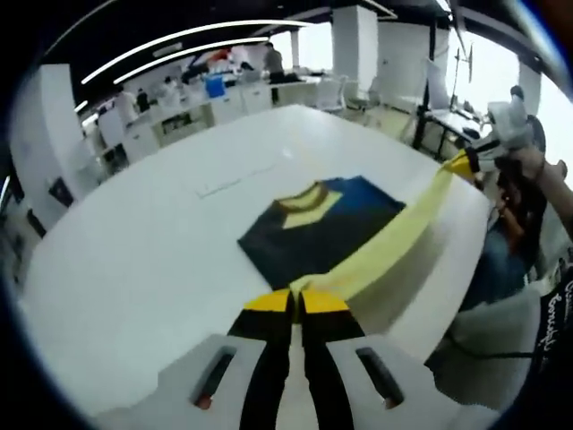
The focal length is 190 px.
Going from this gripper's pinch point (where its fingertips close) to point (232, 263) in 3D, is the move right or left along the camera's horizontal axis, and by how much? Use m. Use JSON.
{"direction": "left", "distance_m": 0.108}

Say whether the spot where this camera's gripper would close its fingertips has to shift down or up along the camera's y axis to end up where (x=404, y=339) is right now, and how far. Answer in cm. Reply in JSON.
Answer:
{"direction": "down", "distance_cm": 14.0}

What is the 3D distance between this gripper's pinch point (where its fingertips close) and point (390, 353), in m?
0.087

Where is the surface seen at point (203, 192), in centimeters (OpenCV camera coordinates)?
(-24.6, -5.0, 47.6)

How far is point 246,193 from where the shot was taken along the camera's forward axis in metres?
0.462

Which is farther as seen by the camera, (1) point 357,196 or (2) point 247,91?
(2) point 247,91

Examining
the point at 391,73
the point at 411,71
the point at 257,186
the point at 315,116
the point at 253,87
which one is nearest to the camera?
the point at 257,186

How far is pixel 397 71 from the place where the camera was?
320.4 centimetres

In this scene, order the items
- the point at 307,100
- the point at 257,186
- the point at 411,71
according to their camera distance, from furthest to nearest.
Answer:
the point at 411,71 → the point at 307,100 → the point at 257,186

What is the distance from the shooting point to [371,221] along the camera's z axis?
1.201 ft

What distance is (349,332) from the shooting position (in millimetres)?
65

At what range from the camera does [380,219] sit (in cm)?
36.9

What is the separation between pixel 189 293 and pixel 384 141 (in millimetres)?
781

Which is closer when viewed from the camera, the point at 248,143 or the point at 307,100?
the point at 248,143

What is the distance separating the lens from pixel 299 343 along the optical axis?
21.8cm

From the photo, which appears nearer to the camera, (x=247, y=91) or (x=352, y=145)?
(x=352, y=145)

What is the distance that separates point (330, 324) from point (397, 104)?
5.268m

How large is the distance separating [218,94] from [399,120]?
140.54 inches

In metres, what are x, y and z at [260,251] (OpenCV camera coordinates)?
(-0.059, 0.072, 0.329)

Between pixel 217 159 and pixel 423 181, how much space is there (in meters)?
0.676

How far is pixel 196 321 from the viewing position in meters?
0.238

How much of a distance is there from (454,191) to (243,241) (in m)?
0.607

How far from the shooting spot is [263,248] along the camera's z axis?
0.333m

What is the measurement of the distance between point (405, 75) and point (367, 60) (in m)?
1.046

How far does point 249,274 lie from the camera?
0.303 m

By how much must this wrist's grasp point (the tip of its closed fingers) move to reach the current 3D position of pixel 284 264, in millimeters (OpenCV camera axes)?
(-14, 38, 180)

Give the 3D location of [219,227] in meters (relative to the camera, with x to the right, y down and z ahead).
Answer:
(-0.157, 0.037, 0.382)
